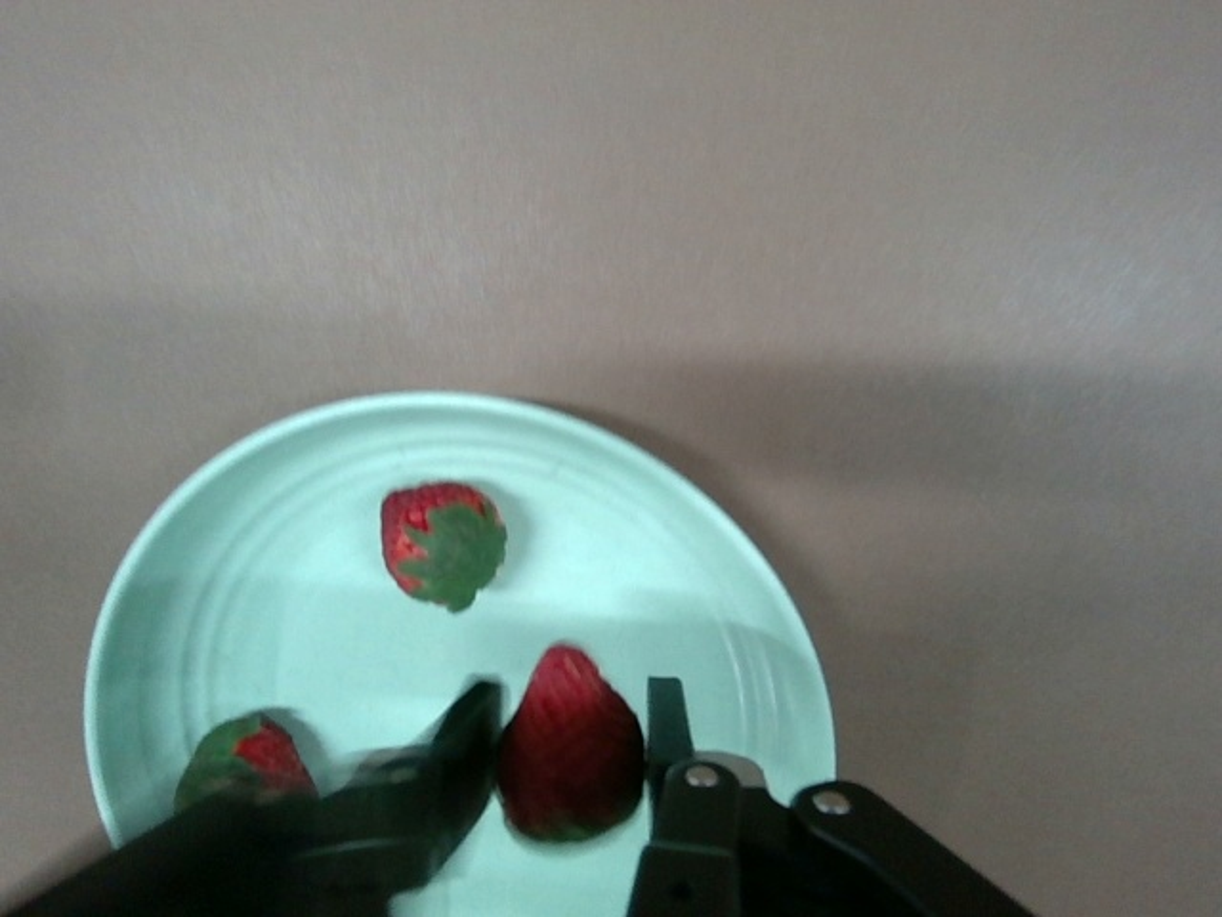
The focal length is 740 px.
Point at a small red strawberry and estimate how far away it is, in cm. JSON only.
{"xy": [249, 755], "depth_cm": 20.2}
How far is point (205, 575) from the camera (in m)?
0.20
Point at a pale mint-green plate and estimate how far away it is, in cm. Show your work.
Pixel: (252, 597)
Endpoints: (98, 628), (782, 584)
Apparent span = √((782 - 98)² + (628 - 584)²) = 685 px
Physical span ≈ 17.6 cm
Depth = focal length · physical span / apparent span = 740 · 17.6 / 685 = 19.0 cm
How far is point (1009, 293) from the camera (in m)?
0.19
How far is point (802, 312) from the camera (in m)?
0.19
